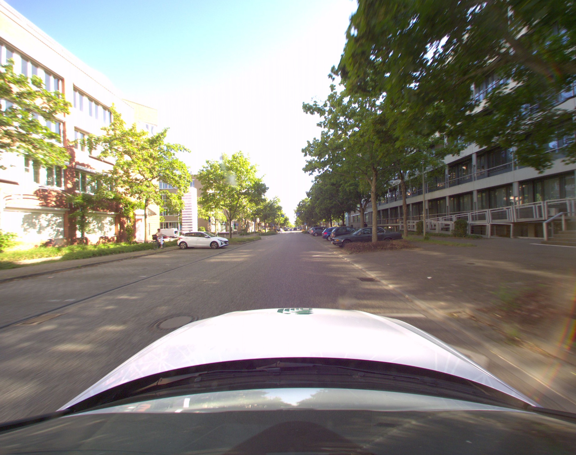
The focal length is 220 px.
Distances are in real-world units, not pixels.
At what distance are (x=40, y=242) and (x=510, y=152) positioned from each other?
26034 mm

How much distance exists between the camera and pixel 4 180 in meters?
13.1

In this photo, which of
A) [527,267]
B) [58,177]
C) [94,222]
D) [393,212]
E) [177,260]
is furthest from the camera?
[393,212]

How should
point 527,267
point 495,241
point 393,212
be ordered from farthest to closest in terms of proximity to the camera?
1. point 393,212
2. point 495,241
3. point 527,267

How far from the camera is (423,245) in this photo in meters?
13.0

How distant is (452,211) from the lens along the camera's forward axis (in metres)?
25.6

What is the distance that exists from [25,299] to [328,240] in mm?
20987

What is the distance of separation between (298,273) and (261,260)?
3361 millimetres

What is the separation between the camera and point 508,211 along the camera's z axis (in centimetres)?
1714

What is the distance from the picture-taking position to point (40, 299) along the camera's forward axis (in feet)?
17.1

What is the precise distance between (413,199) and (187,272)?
106ft

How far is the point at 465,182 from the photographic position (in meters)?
23.5

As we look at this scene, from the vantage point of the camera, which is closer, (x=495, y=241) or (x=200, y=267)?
(x=200, y=267)

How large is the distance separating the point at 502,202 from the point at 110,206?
37.6 metres

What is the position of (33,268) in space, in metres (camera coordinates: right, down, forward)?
(-11.32, 1.81, 9.44)

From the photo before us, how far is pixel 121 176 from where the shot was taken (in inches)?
714

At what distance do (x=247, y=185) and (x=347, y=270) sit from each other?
17.9 meters

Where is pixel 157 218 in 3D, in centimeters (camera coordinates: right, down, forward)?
(-1944, -111, 3124)

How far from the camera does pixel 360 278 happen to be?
261 inches

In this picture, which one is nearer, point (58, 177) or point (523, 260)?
point (523, 260)

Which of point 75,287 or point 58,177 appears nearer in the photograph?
point 75,287

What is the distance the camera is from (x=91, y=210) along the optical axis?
18.8 metres

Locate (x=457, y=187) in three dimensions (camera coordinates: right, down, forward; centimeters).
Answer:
(1759, -405, 2298)
